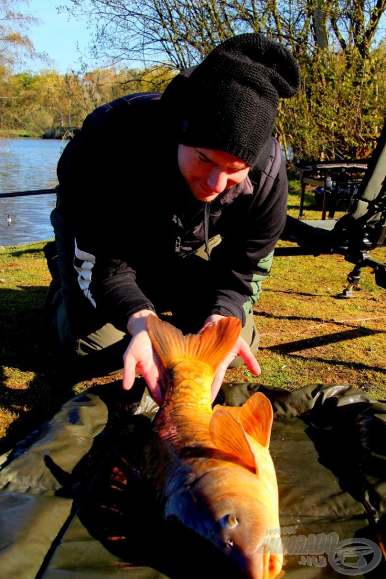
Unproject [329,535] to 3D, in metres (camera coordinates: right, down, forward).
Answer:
(0.46, 0.83, 1.63)

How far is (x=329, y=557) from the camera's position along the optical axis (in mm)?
1529

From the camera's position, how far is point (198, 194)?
6.31 feet

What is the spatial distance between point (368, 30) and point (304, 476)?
31.1 ft

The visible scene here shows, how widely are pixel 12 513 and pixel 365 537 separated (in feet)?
3.85

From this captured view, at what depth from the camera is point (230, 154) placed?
5.59ft

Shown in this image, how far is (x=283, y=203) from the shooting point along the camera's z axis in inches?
93.9

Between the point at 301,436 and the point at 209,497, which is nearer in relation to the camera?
the point at 209,497

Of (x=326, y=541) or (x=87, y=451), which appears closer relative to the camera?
(x=326, y=541)

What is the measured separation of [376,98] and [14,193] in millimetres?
7337

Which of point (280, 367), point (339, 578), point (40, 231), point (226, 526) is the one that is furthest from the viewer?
point (40, 231)

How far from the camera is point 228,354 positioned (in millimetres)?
1957

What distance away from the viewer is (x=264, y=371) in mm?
2959

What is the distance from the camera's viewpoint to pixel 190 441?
4.95 feet

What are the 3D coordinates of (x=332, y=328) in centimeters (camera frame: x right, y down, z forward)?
(106, 29, 368)

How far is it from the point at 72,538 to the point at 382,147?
330 cm

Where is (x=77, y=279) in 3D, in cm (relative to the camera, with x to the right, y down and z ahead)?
(-62, -6, 261)

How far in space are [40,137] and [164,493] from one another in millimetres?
44160

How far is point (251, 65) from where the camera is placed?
1680 millimetres

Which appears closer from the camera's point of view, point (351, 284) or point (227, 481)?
point (227, 481)

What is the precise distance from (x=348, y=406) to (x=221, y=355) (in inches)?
28.0

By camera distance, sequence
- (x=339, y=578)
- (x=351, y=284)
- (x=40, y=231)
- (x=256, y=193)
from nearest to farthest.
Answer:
(x=339, y=578)
(x=256, y=193)
(x=351, y=284)
(x=40, y=231)

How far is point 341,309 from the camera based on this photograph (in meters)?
4.12
